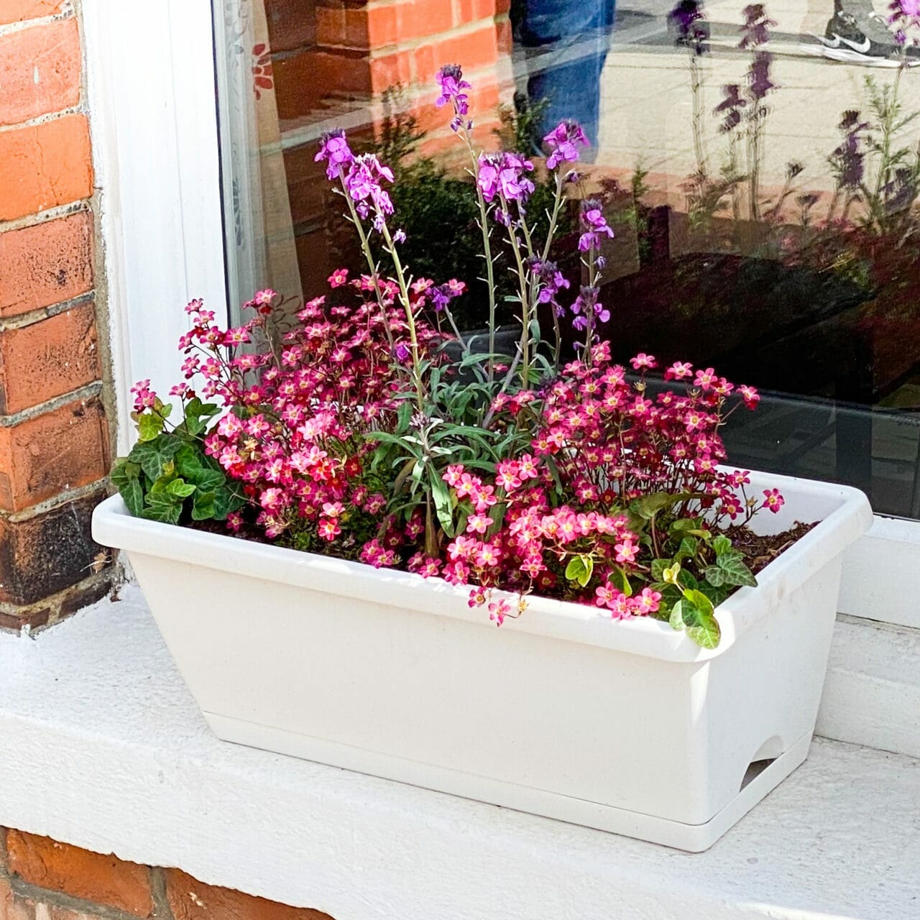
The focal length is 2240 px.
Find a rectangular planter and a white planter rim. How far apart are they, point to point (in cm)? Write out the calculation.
Rectangular planter: pixel (512, 678), depth ~ 136.2 cm
White planter rim: pixel (535, 611), depth ~ 132.2 cm
Difference in the image plane ~ 4.5 cm
Depth difference = 136.2 - 132.2 = 4.0 cm
Total distance = sqrt(difference in the image plane**2 + depth difference**2) = sqrt(4.5**2 + 4.0**2) = 6.0 cm
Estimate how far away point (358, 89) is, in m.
1.64
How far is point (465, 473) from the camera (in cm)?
135.6
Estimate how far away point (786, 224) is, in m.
1.53
